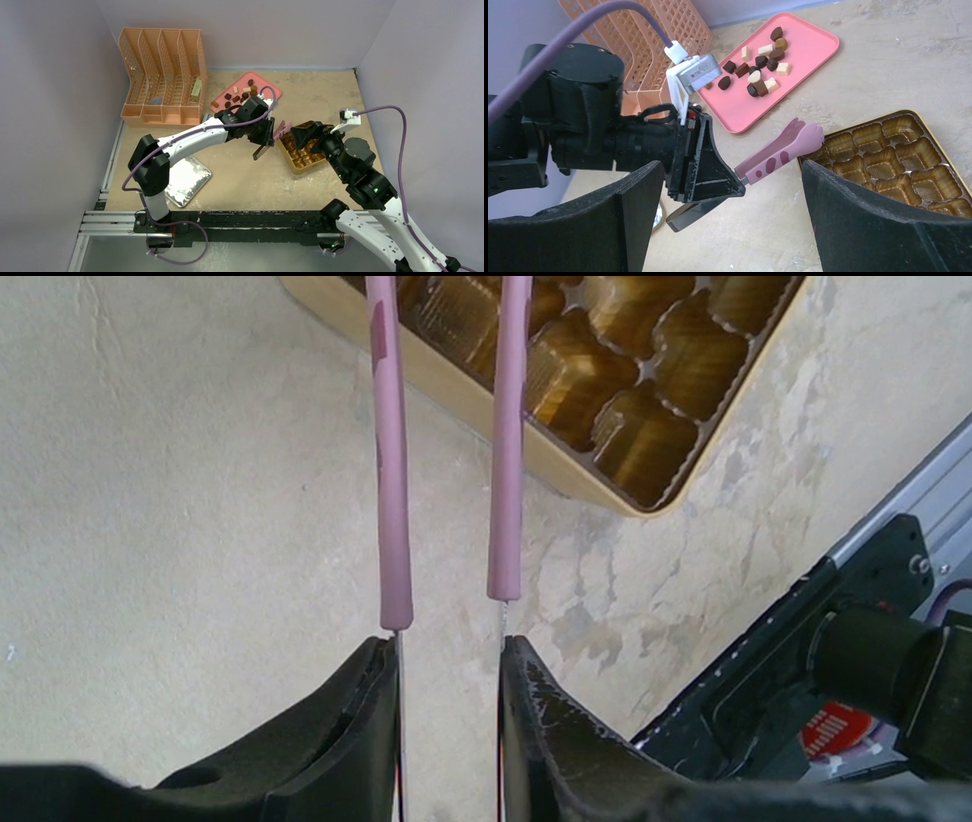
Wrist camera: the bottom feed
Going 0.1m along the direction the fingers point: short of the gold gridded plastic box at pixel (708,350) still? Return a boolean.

true

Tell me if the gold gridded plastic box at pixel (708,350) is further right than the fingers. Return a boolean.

true

